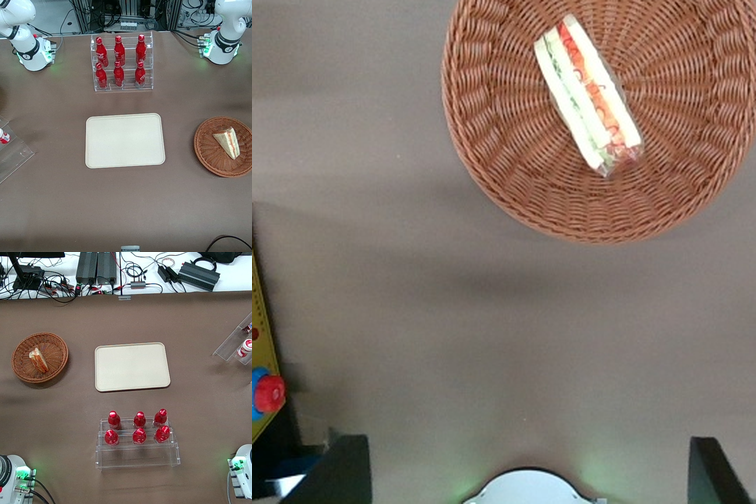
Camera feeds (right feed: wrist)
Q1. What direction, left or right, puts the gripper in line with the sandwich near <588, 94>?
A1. right

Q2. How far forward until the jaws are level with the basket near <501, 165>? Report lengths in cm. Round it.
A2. 39

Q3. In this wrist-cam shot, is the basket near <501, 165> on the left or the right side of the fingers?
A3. left

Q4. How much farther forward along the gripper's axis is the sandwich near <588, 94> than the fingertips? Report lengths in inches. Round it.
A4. 13

